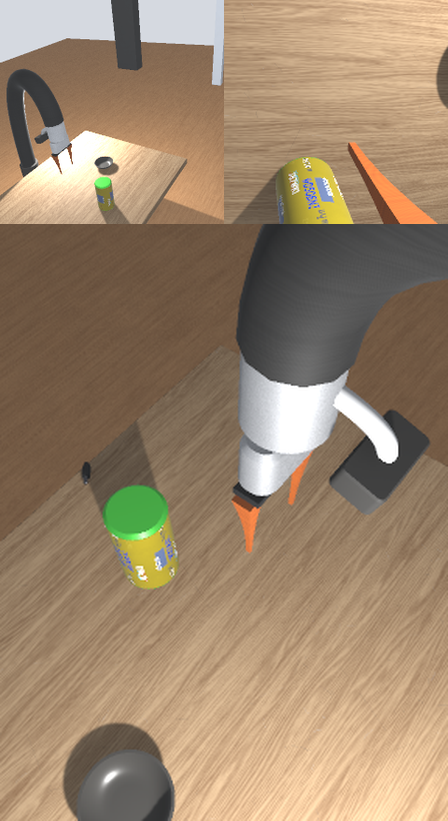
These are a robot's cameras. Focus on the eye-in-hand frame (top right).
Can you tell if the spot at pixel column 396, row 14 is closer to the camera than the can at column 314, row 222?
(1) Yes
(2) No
2
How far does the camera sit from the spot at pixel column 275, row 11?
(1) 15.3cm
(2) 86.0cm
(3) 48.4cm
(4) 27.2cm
4
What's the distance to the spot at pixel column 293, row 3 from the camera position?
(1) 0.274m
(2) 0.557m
1
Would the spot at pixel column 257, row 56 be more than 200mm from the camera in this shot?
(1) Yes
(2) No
1
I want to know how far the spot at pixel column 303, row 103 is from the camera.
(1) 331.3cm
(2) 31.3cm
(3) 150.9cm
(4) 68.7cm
2
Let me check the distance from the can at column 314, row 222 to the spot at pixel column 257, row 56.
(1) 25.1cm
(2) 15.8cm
2
